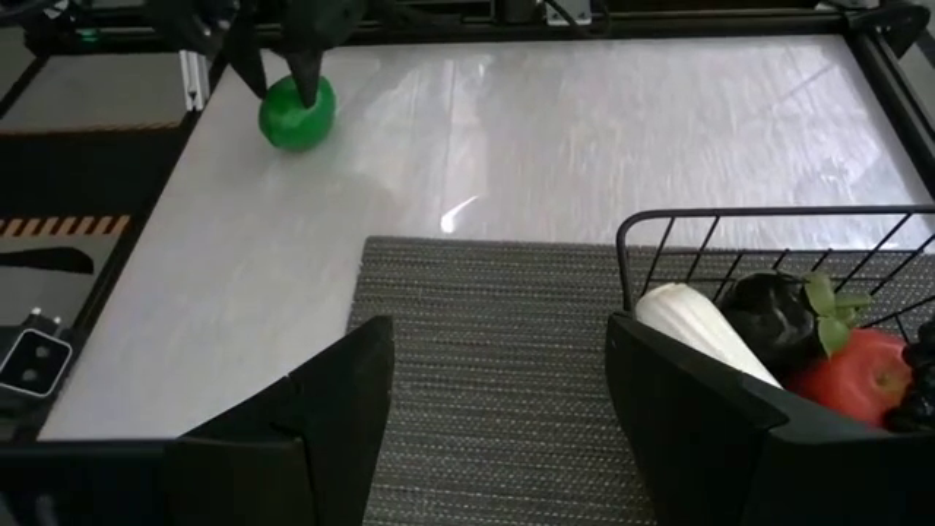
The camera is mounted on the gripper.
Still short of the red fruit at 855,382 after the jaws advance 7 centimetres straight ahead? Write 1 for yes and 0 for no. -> 1
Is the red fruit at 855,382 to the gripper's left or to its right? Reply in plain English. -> Horizontally, the red fruit at 855,382 is offset from the gripper to the right.
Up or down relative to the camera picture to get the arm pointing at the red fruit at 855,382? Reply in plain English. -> From the wrist cam's viewpoint, getting the tool on the red fruit at 855,382 means going down.
